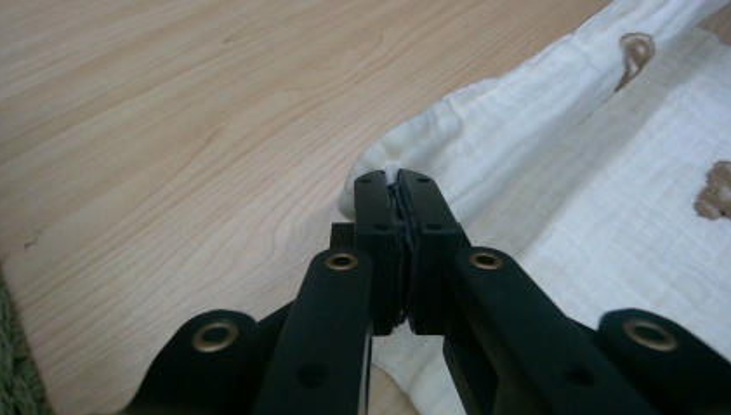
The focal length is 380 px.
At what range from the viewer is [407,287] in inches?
3.48

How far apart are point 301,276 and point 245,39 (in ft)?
0.556

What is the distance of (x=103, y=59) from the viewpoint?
23.7cm

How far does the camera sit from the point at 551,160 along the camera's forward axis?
0.660 ft

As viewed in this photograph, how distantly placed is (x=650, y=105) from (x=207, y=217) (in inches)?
10.13

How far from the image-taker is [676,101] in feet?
0.733

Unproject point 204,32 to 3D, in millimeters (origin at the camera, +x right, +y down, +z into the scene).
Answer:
(-108, -117, 250)

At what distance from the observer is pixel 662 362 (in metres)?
0.053

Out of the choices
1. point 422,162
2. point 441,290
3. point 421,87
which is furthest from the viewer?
point 421,87

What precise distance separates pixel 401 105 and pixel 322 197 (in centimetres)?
7.6

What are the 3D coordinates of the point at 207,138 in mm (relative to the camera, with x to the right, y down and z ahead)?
(-87, -38, 207)

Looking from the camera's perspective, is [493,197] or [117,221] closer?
[493,197]

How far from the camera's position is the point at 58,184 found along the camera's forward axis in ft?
0.631

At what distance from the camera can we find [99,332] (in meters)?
0.157

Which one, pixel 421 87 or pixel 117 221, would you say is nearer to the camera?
pixel 117 221

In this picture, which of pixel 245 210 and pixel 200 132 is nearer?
pixel 245 210

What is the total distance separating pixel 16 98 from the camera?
0.221 metres

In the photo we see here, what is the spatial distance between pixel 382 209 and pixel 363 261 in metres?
0.022

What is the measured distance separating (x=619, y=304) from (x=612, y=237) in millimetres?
33

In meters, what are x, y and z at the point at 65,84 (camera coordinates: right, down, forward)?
(-0.183, -0.075, 0.227)

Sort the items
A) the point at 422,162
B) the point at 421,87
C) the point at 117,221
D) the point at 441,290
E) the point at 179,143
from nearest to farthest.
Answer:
the point at 441,290 → the point at 422,162 → the point at 117,221 → the point at 179,143 → the point at 421,87

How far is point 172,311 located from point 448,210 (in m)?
0.132

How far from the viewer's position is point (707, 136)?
0.692 feet
